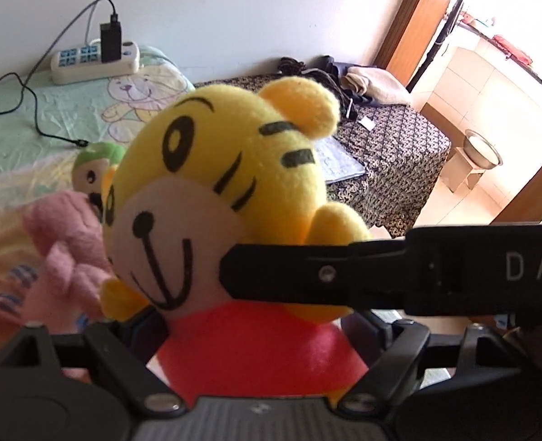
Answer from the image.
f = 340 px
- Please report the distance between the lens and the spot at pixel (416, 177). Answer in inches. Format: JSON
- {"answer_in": 38.9}
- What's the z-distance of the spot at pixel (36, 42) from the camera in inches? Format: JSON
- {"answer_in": 17.6}
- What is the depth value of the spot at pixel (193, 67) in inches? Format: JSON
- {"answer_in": 29.8}
